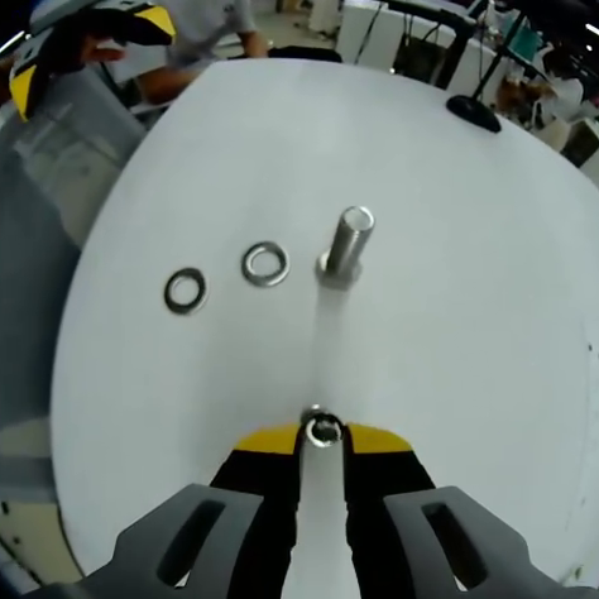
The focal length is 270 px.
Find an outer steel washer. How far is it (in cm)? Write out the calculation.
Pixel: (263, 247)
Opposite edges: (242, 264), (288, 264)
Size in pixels = 288 - 242 = 46 px
Actual size ~ 3.4 cm
Distance = focal length * actual size / size in pixels = 270 * 3.4 / 46 = 20.0 cm
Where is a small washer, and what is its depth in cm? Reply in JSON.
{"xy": [193, 274], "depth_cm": 18.2}
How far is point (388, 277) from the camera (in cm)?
19.6
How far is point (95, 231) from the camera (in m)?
0.19
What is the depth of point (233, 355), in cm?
16.9
